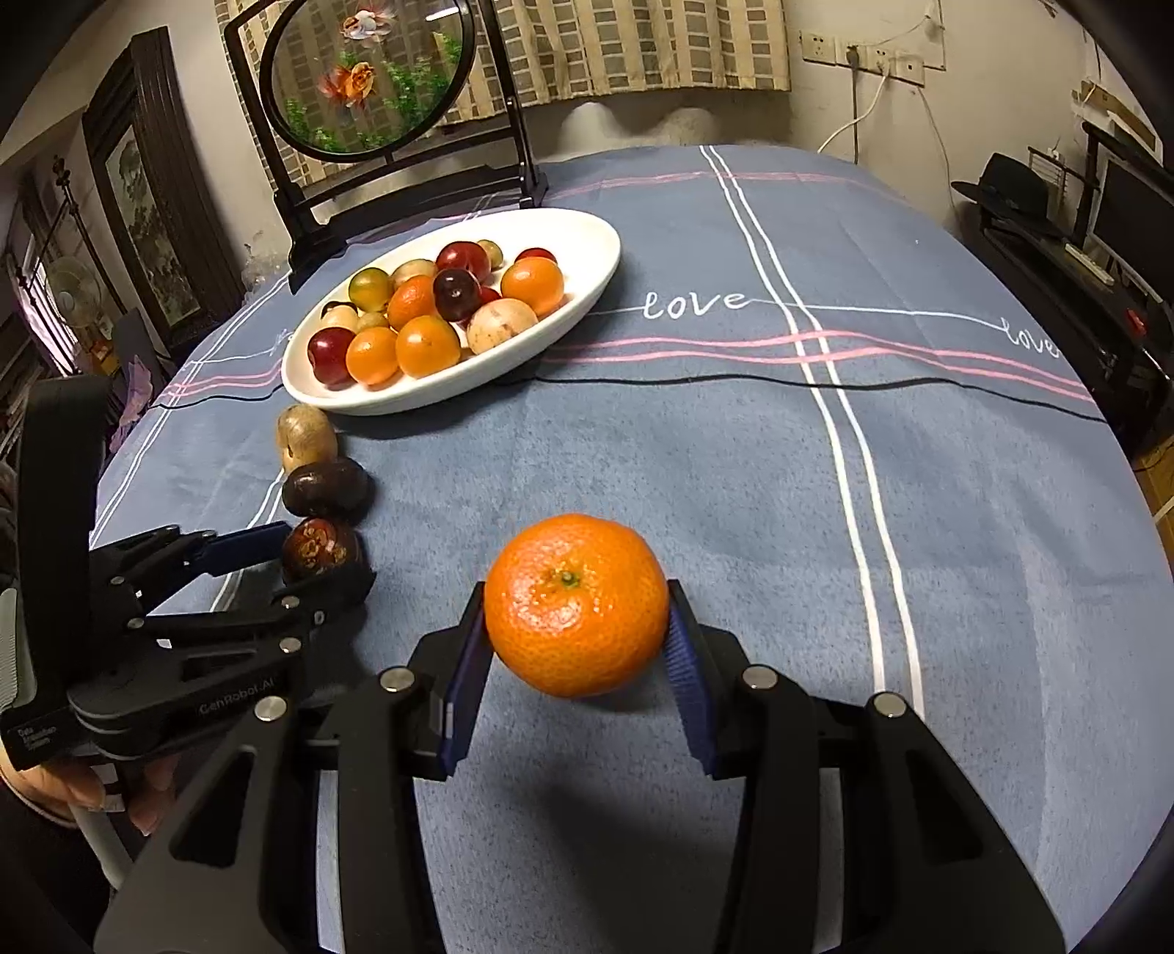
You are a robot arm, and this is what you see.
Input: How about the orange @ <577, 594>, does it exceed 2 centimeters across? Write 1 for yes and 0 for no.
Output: 1
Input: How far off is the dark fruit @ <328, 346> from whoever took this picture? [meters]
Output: The camera is 0.249 meters from the dark fruit @ <328, 346>.
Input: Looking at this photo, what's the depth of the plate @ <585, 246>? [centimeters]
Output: The plate @ <585, 246> sits about 30.2 centimeters away.
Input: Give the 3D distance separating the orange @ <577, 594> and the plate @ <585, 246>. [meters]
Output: Best guess: 0.286 meters.
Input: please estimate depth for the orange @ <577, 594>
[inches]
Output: I'd estimate 3.6 inches.
